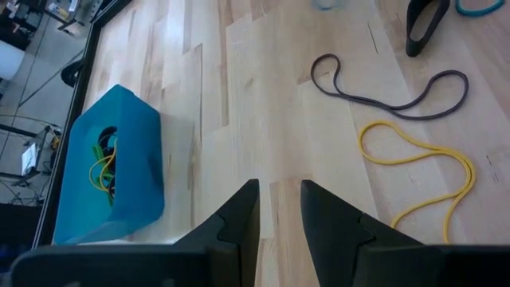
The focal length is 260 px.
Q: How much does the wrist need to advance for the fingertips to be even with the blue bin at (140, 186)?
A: Along the gripper's pointing direction, the blue bin lies ahead of the fingertips by 167 millimetres.
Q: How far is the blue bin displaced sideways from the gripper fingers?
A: The lateral shift required before the jaws line up with the blue bin is 146 millimetres to the left.
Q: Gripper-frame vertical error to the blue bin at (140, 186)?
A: The up/down move of the end effector in its own frame that lines it up with the blue bin at (140, 186) is 90 millimetres down.
